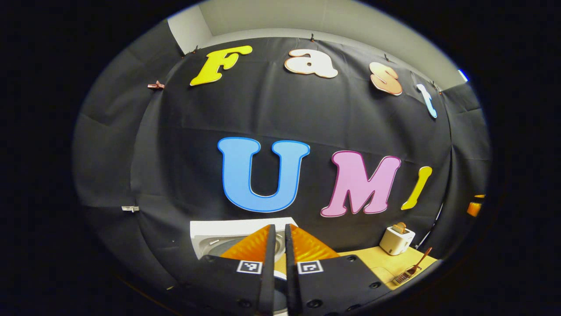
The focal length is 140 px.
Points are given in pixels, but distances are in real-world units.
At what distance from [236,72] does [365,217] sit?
0.958m

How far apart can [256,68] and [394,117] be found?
2.283ft

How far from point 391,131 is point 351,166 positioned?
291mm

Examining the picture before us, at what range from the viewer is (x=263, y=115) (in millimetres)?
501

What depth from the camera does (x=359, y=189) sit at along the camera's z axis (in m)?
0.493

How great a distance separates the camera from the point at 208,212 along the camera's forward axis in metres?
0.533

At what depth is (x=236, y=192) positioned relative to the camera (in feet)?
1.675

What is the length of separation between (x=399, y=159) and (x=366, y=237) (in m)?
0.485

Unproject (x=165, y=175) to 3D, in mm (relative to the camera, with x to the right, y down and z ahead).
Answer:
(-563, 82, 523)

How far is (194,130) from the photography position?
20.14 inches

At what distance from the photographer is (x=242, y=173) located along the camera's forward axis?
50.8 centimetres

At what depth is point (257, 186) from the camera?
20.11 inches

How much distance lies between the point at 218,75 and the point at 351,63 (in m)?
0.665

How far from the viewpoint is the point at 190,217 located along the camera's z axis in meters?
0.542

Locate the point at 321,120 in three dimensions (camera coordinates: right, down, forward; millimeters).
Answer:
(156, -172, 492)

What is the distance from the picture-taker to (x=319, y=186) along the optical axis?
50.2cm

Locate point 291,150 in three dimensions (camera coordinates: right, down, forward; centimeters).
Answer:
(4.1, -4.4, 49.7)

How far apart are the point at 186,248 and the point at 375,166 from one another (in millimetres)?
1092
